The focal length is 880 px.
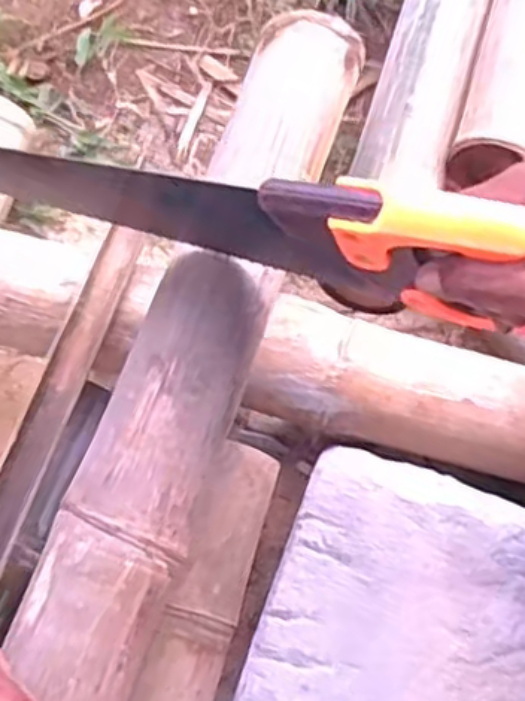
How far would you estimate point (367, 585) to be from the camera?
602 mm

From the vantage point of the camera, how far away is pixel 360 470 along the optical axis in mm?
643

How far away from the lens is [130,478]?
0.51m

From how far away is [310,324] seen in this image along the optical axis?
2.183 feet

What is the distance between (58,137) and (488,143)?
45.3 cm

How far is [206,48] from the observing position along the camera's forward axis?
951 millimetres

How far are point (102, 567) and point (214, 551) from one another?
11.2 centimetres

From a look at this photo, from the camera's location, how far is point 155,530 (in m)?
0.51

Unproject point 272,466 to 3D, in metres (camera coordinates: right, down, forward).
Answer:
(0.008, 0.082, 0.635)

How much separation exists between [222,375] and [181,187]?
125 mm

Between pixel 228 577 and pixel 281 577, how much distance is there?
0.120 ft

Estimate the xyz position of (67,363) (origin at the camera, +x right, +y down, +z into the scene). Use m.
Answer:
(-0.137, 0.008, 0.637)

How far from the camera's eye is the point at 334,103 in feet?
2.06

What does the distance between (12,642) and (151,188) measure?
0.855ft

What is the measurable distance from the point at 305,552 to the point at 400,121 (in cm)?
35.8

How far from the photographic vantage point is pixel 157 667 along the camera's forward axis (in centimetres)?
55.8

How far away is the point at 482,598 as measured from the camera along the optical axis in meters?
0.60

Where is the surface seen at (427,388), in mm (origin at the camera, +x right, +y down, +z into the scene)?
(123, 28, 652)
